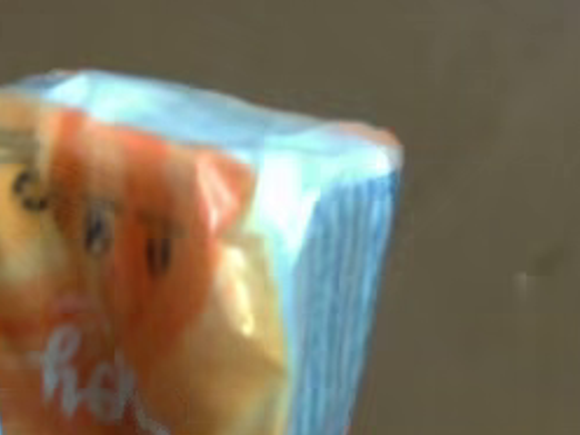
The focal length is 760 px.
Input: What's the range from the camera to the spot at [415, 396] (cm)? Digits only.
Output: 29.7
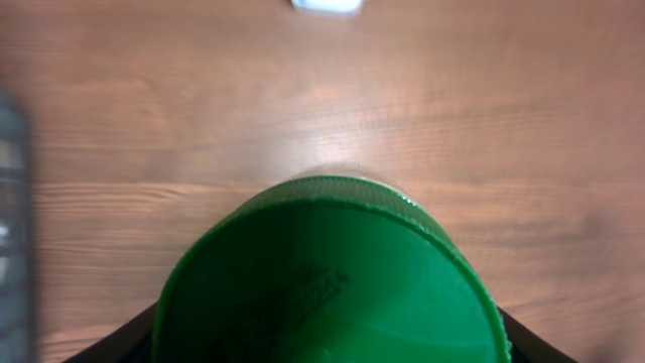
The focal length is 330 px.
Input: What's the range from the camera to the spot at [204, 24] (cm)? Digits only.
Output: 40.0
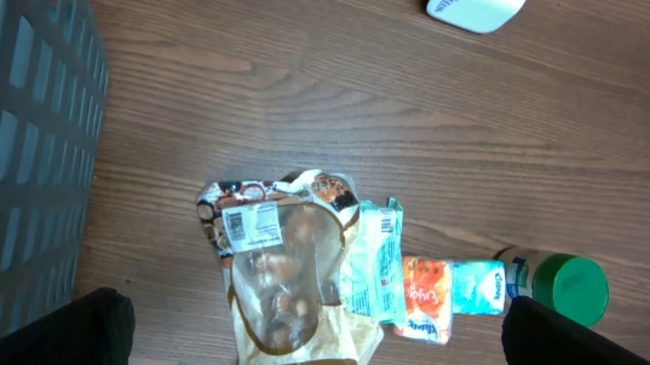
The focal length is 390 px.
Input: What's the range from the camera to the spot at [120, 310] (cm)? Digits only.
Output: 9.5
